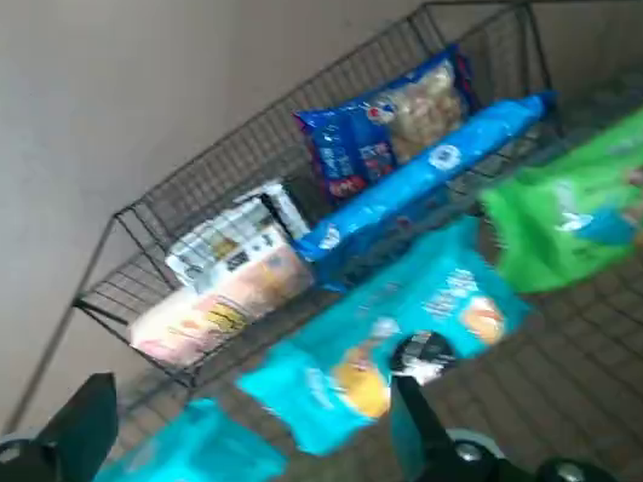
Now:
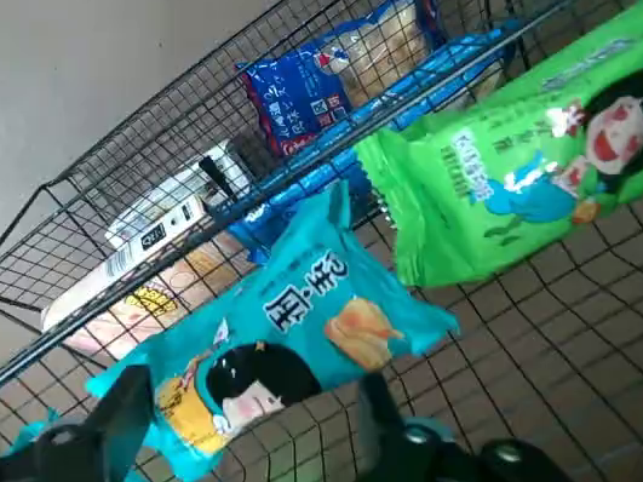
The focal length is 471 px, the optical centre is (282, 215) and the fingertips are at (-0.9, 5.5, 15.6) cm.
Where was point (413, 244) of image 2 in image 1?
[518, 259]
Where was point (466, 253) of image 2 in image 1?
[557, 266]
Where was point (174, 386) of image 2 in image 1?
[349, 371]
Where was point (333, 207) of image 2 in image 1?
[465, 236]
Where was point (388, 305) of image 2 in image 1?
[504, 302]
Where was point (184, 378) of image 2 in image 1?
[358, 363]
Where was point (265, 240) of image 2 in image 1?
[335, 265]
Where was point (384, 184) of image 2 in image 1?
[502, 218]
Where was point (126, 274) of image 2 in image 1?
[213, 292]
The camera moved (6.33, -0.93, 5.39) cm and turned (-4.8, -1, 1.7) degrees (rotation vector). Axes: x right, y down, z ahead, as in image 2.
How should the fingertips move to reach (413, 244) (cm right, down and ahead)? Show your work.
Match in image 1: (518, 259)
Lens distortion: small
With the camera's turn undone = (518, 259) rotated by (4.8, 1, -1.7) degrees = (528, 212)
Parallax in x = 528 − 413 = 115 px
Pixels from centre = 528 − 282 = 246 px
Depth = (focal length × move right − pixels from centre × move ahead) / parallax = (471 × 6.33 − 246 × 5.39) / 115 = (2981.43 − 1325.94) / 115 = 1655.49 / 115 = 14.4 cm
Right of the camera = (x − centre x) × depth / focal length = (413 − 282) × 14.4 / 471 = 4.0 cm
Down from the camera = (y − centre y) × depth / focal length = (244 − 215) × 14.4 / 471 = 0.9 cm
Offset = (right, down, depth) − fingertips = (4.0, 0.9, 14.4) − (-0.9, 5.5, 15.6) = (4.9, -4.6, -1.2) cm
If I closed now, would that point be between the fingertips? no
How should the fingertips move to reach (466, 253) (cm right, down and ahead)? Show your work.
Match in image 1: (557, 266)
Lens distortion: small
With the camera's turn undone = (557, 266) rotated by (4.8, 1, -1.7) degrees = (568, 218)
Parallax in x = 568 − 466 = 102 px
Pixels from centre = 568 − 282 = 286 px
Depth = (focal length × move right − pixels from centre × move ahead) / parallax = (471 × 6.33 − 286 × 5.39) / 102 = (2981.43 − 1541.54) / 102 = 1439.89 / 102 = 14.1 cm
Right of the camera = (x − centre x) × depth / focal length = (466 − 282) × 14.1 / 471 = 5.5 cm
Down from the camera = (y − centre y) × depth / focal length = (253 − 215) × 14.1 / 471 = 1.1 cm
Offset = (right, down, depth) − fingertips = (5.5, 1.1, 14.1) − (-0.9, 5.5, 15.6) = (6.4, -4.4, -1.5) cm
If I closed now, would that point be between the fingertips? no
